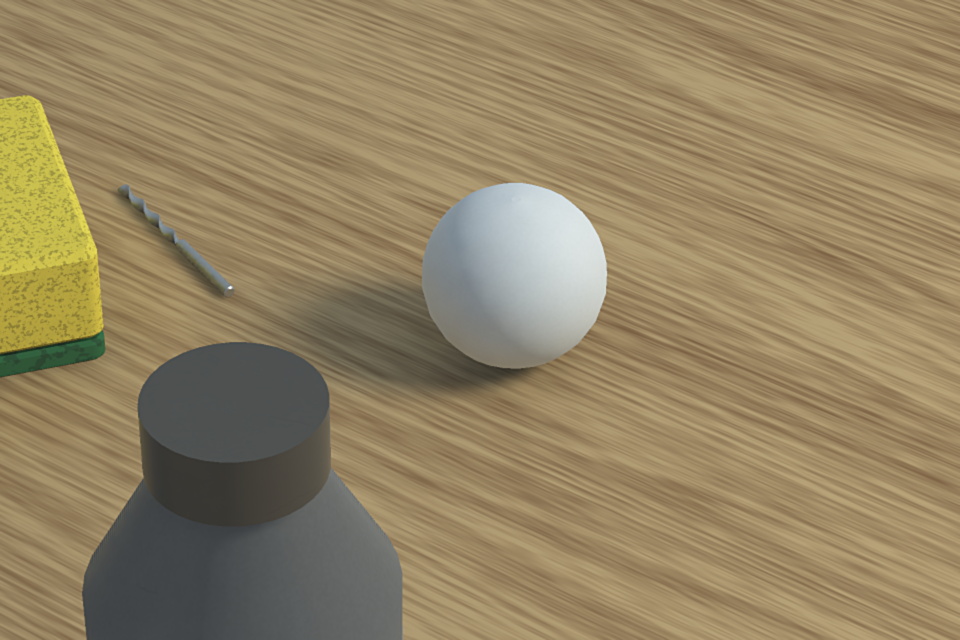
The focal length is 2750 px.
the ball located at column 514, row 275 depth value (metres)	0.613
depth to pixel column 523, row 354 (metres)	0.623
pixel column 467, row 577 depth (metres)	0.584
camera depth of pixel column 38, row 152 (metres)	0.654
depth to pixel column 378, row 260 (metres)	0.675
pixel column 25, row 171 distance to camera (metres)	0.648
